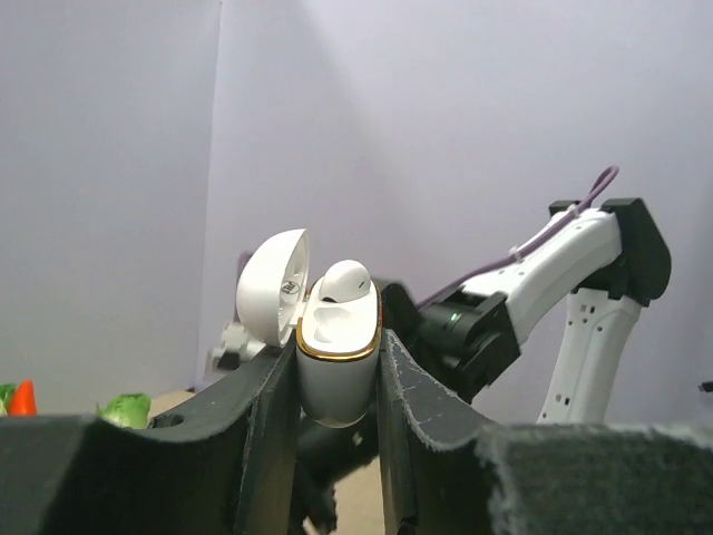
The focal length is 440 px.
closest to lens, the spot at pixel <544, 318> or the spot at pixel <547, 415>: the spot at pixel <547, 415>
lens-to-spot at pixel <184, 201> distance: 95.2 centimeters
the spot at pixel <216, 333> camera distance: 102.3 centimeters
